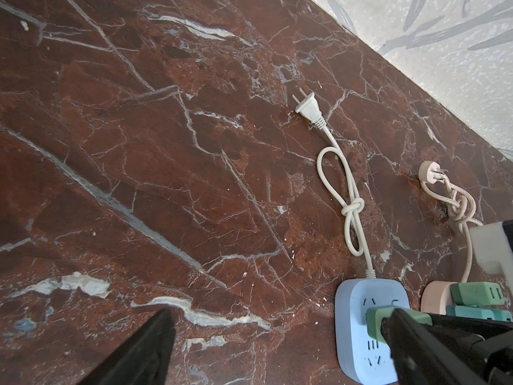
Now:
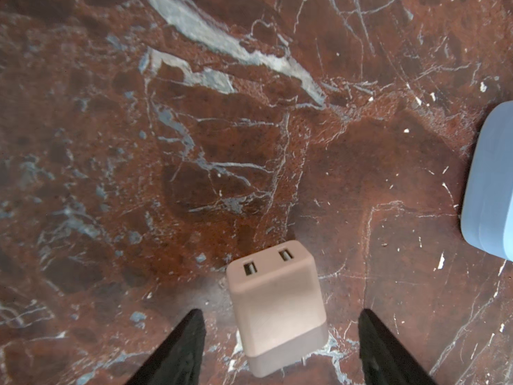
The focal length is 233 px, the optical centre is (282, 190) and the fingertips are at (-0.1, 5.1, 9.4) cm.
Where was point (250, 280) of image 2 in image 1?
out of view
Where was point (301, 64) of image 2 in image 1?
[256, 314]
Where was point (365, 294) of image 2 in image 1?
out of view
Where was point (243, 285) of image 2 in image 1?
out of view
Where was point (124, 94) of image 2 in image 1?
[175, 367]
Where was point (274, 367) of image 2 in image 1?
out of view
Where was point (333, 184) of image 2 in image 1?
[284, 371]
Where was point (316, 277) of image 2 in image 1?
out of view
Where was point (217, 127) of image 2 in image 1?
[219, 365]
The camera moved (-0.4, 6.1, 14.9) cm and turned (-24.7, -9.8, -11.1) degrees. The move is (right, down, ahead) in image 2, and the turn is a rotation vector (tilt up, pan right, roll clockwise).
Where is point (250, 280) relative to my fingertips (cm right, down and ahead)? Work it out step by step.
Same point in image 1: out of view, so can't triangulate
Depth by eye ≈ 9.9 cm
Right of the camera ≈ -1.4 cm
Down from the camera ≈ 3.6 cm
Offset = (right, down, depth) − fingertips = (-1.4, 3.6, 9.9) − (-0.1, 5.1, 9.4) = (-1.3, -1.5, 0.5) cm
Between the fingers? maybe
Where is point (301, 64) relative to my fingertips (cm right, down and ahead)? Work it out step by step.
Same point in image 1: (256, 314)
Lens distortion: small, but non-square pixels can throw off triangulation
Depth by eye ≈ 11.2 cm
Right of the camera ≈ 0.9 cm
Down from the camera ≈ -5.7 cm
Offset = (right, down, depth) − fingertips = (0.9, -5.7, 11.2) − (-0.1, 5.1, 9.4) = (1.0, -10.8, 1.8) cm
Between the fingers? no
